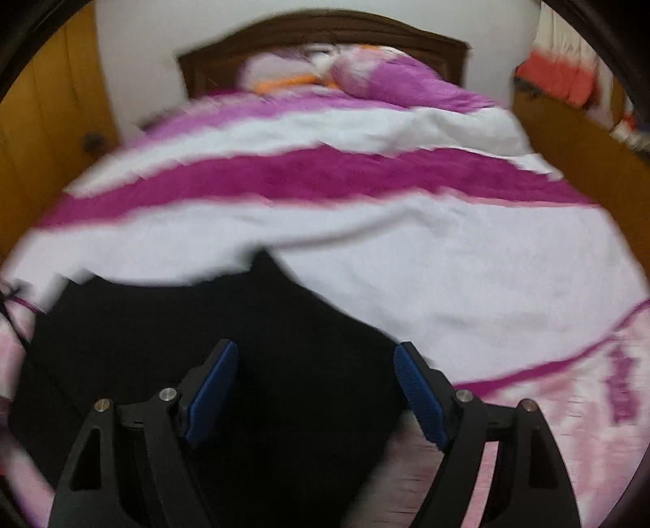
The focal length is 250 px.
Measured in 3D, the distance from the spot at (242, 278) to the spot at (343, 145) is 29.5cm.
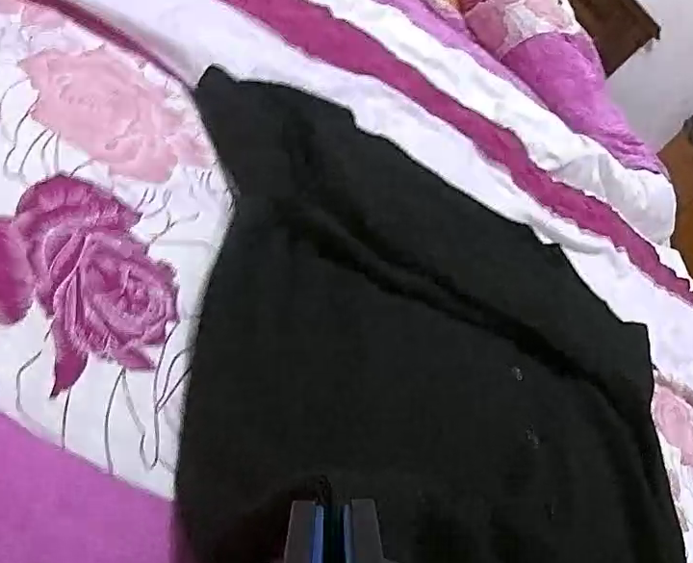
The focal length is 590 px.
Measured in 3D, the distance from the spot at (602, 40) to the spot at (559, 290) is 207.1cm.
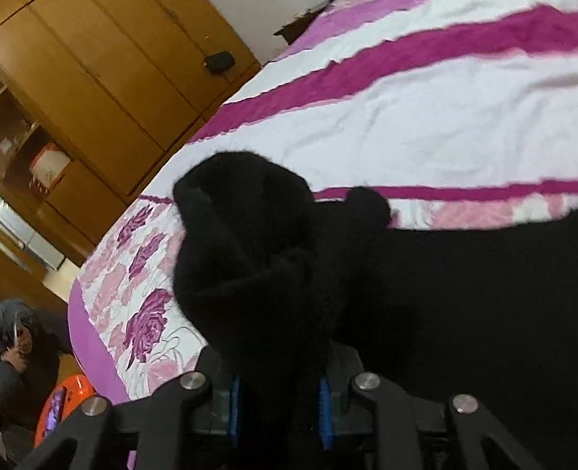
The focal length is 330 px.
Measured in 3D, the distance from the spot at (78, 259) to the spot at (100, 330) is 194.8cm.
